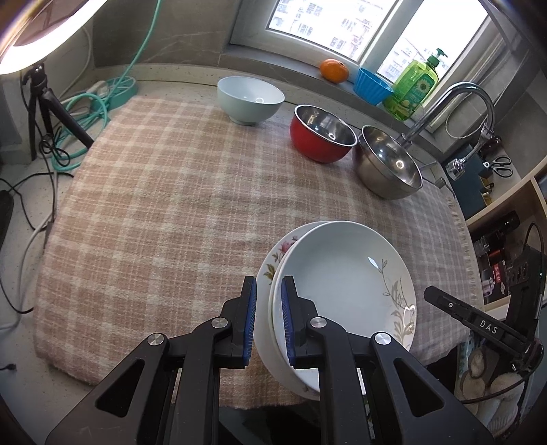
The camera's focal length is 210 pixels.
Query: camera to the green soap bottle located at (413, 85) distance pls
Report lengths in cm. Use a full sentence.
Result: The depth of the green soap bottle located at (413, 85) is 37.2 centimetres.
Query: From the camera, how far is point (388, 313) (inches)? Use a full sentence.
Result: The z-distance from the camera to point (388, 313) is 8.1 inches.
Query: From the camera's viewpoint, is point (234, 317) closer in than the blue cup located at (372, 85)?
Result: yes
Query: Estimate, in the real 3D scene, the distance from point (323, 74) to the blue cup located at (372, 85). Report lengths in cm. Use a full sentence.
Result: Taking depth into account, point (323, 74) and the blue cup located at (372, 85) are 12.9 centimetres apart.
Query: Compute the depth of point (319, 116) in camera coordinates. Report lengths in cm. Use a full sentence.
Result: The depth of point (319, 116) is 32.5 centimetres.
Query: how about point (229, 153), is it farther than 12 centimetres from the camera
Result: yes
